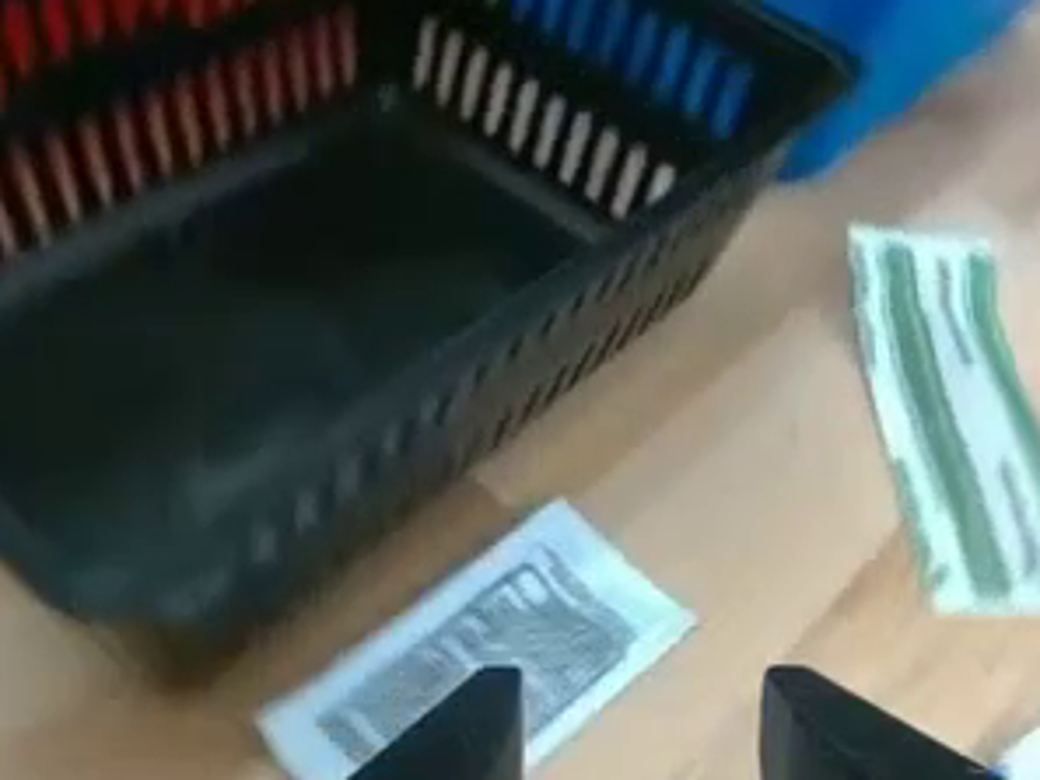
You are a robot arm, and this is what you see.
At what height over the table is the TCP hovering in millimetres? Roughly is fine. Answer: The tool tip's height over the table is 53 millimeters.
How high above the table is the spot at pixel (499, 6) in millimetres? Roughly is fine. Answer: Measured up from the table, the spot at pixel (499, 6) is at 32 millimeters.
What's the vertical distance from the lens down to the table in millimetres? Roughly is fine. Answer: The camera is 150 millimeters above the table.
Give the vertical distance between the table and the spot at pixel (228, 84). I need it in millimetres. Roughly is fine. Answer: Measured up from the table, the spot at pixel (228, 84) is at 19 millimeters.
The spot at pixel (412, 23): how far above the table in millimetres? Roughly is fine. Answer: The spot at pixel (412, 23) is 21 millimeters above the table.
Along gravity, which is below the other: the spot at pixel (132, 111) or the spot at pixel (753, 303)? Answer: Of the spot at pixel (132, 111) and the spot at pixel (753, 303), the spot at pixel (753, 303) is lower.
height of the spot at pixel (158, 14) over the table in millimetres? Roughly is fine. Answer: The spot at pixel (158, 14) is 35 millimeters above the table.
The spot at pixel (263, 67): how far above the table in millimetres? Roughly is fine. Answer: Relative to the table, the height of the spot at pixel (263, 67) is 19 millimeters.
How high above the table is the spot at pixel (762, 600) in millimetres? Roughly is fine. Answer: The spot at pixel (762, 600) is 0 millimeters above the table.
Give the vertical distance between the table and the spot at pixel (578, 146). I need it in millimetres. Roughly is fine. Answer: Measured up from the table, the spot at pixel (578, 146) is at 16 millimeters.
